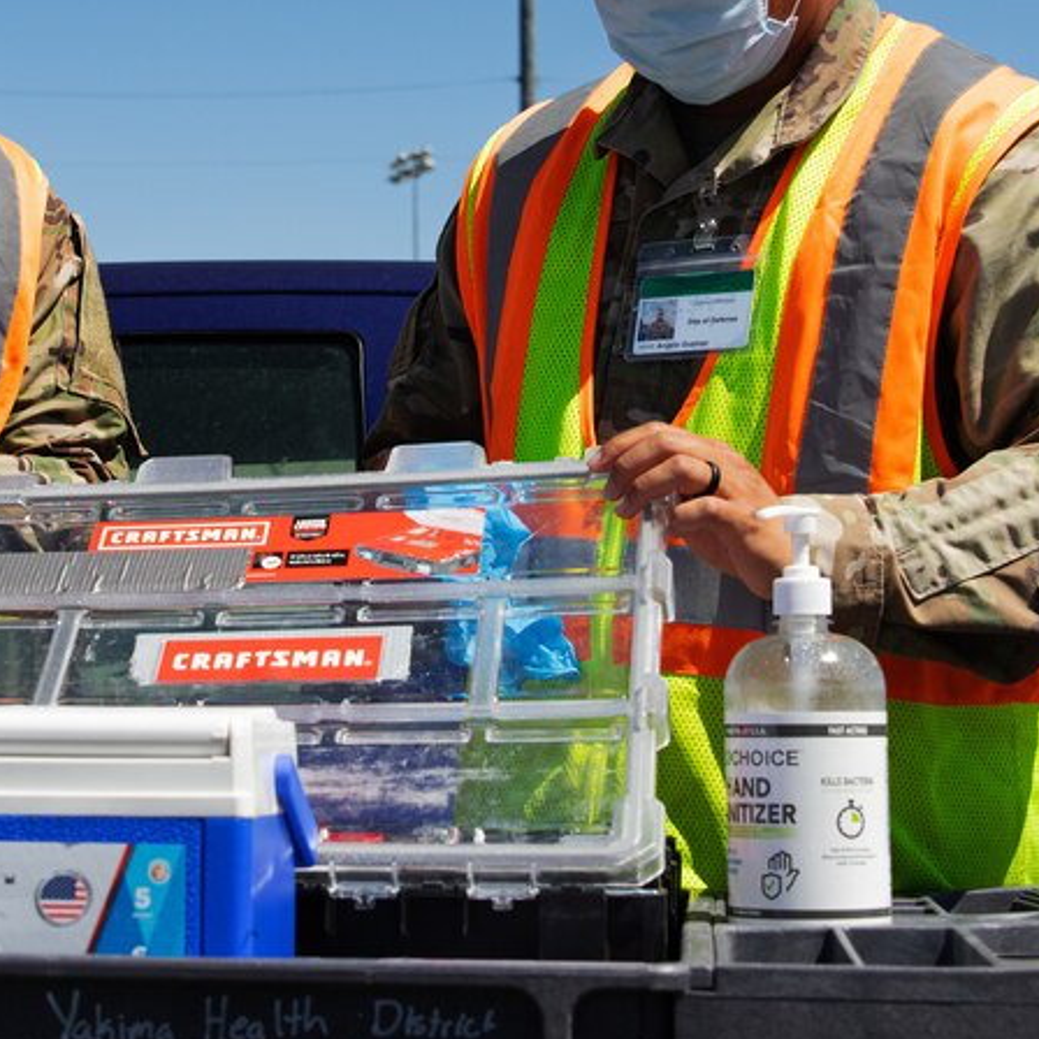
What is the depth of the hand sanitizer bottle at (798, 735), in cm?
203.9
